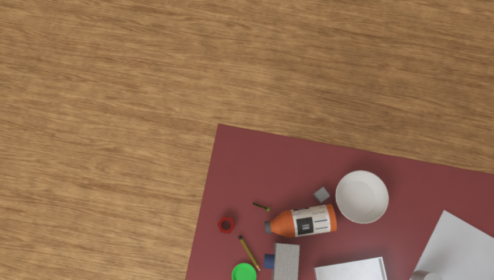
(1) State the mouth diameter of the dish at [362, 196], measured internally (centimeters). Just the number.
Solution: 12.5
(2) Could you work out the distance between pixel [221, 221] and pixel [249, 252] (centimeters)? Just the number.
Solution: 10.2
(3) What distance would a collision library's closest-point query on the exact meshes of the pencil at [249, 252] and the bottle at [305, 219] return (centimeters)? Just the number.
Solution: 5.7
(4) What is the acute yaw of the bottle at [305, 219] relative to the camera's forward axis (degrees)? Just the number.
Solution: 83
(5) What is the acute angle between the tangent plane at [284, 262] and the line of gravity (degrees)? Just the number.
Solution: 90
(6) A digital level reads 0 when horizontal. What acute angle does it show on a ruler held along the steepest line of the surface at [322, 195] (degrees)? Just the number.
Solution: 0
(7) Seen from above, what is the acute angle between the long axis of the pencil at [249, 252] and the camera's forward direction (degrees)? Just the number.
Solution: 30
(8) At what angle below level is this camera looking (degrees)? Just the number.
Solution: 77
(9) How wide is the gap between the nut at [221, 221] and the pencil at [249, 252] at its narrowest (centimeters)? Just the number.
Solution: 2.0
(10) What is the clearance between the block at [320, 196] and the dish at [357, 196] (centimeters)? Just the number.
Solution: 1.3
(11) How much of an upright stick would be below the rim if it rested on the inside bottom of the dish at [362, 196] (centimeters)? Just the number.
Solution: 3.8
